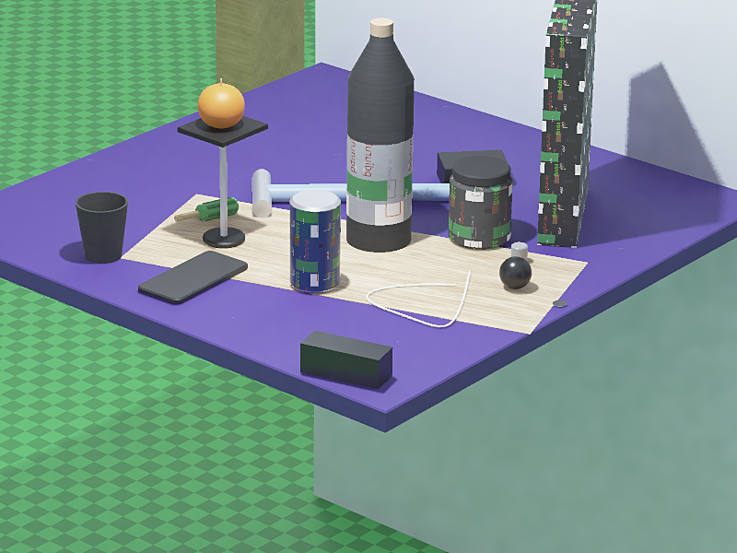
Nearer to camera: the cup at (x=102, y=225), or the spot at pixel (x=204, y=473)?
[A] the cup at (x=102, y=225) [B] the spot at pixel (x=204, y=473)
A
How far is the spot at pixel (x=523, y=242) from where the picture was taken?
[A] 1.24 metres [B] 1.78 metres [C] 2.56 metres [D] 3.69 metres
D
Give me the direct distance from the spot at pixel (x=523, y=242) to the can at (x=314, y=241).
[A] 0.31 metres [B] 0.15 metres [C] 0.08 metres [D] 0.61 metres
A
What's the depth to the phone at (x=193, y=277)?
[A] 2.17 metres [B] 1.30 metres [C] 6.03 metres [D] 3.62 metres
D
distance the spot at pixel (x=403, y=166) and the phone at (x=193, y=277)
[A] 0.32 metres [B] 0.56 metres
A
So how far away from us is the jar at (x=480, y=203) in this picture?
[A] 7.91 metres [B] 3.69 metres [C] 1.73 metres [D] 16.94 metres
B
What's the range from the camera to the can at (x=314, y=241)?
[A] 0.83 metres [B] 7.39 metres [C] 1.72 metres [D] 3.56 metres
D
